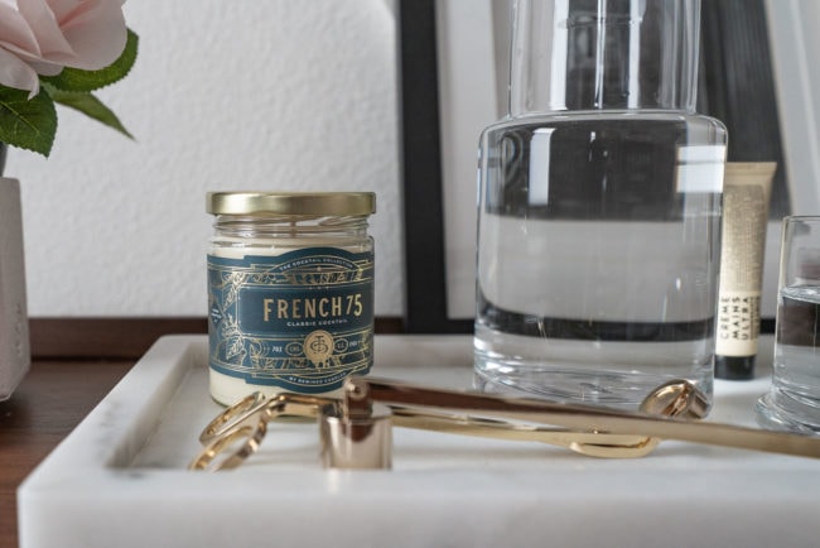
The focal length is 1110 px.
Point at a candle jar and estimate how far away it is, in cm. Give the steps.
Position in the image: (288, 293)
Opposite edges: (273, 394), (300, 195)
Size in pixels = sqrt((300 - 273)**2 + (394 - 195)**2) = 201 px
Physical size ~ 8.8 cm
Distance from the camera = focal length * physical size / size in pixels = 1110 * 8.8 / 201 = 48.6 cm
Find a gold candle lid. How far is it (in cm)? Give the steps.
Position in the image: (292, 203)
Opposite edges: (206, 202), (375, 203)
Size in pixels = sqrt((375 - 206)**2 + (203 - 202)**2) = 169 px
Physical size ~ 7.3 cm
Distance from the camera = focal length * physical size / size in pixels = 1110 * 7.3 / 169 = 47.9 cm
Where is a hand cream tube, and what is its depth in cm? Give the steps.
Position in the image: (741, 265)
Opposite edges: (733, 379), (748, 164)
Size in pixels = sqrt((748 - 733)**2 + (379 - 164)**2) = 216 px
Physical size ~ 10.9 cm
Distance from the camera = focal length * physical size / size in pixels = 1110 * 10.9 / 216 = 56.0 cm
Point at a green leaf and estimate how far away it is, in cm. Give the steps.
Position in the image: (100, 75)
Opposite edges: (54, 87), (135, 54)
Size in pixels = sqrt((135 - 54)**2 + (87 - 54)**2) = 87 px
Physical size ~ 4.2 cm
Distance from the camera = focal length * physical size / size in pixels = 1110 * 4.2 / 87 = 53.6 cm
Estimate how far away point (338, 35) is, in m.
0.647
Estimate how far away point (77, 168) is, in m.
0.652
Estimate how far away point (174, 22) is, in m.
0.643
